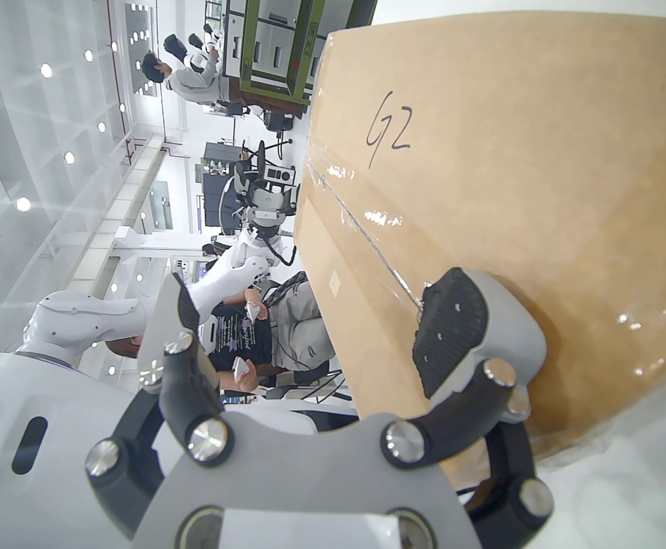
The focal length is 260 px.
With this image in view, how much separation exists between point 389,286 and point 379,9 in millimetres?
545

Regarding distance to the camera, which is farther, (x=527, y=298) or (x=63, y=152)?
(x=63, y=152)

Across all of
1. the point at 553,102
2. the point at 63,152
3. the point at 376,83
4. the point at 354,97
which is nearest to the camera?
the point at 553,102

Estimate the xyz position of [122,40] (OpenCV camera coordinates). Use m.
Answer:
(-4.303, -4.772, 4.486)

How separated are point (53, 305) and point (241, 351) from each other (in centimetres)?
64.4

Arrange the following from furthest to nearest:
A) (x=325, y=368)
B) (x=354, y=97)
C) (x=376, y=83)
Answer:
(x=325, y=368) → (x=354, y=97) → (x=376, y=83)

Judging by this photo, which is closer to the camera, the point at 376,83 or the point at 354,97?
the point at 376,83

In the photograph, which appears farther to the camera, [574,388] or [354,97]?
[354,97]

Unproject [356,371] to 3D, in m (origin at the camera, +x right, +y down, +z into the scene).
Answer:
(0.017, 0.076, 0.205)

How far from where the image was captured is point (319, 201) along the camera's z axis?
26.5cm

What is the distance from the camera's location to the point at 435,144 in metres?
0.121

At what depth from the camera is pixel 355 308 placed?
0.663 feet

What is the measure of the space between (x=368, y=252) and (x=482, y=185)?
0.293ft

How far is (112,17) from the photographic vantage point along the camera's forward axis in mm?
4150

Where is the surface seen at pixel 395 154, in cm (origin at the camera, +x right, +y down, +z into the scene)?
(3.5, -6.8, 14.8)

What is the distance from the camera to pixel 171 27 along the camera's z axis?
4.296m

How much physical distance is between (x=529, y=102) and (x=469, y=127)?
0.079ft

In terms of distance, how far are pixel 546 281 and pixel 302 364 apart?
1058 millimetres

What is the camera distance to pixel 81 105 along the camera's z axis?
13.345 ft

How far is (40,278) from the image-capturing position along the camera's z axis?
138.03 inches

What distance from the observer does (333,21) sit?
139.0 centimetres

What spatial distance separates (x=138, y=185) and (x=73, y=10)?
3168mm

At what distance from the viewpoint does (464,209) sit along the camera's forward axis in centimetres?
11.0
